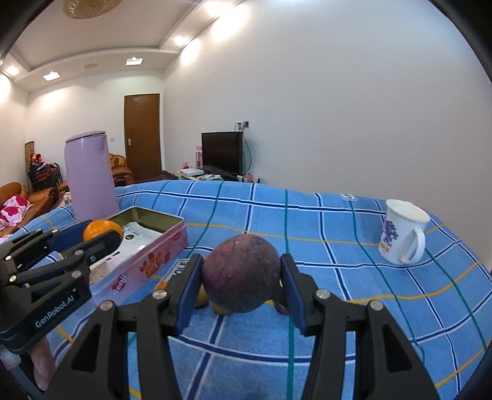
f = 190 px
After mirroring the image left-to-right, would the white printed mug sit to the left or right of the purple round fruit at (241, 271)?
Left.
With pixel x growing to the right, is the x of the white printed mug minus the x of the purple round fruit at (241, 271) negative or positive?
Positive.
